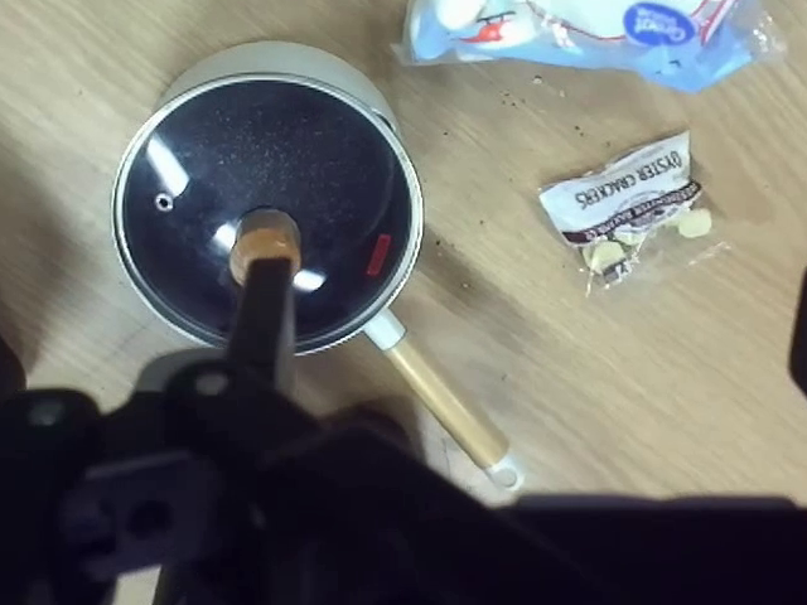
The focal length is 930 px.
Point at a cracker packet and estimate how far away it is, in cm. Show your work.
Pixel: (627, 211)
Opposite edges: (567, 242), (704, 191)
Span in the image = √((704 − 567)² + (242 − 191)²) = 146 px
Real span ≈ 9.4 cm
Depth = focal length × real span / span in the image = 930 × 9.4 / 146 = 59.9 cm
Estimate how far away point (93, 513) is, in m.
0.108
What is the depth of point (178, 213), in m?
0.496
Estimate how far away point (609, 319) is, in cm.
64.5
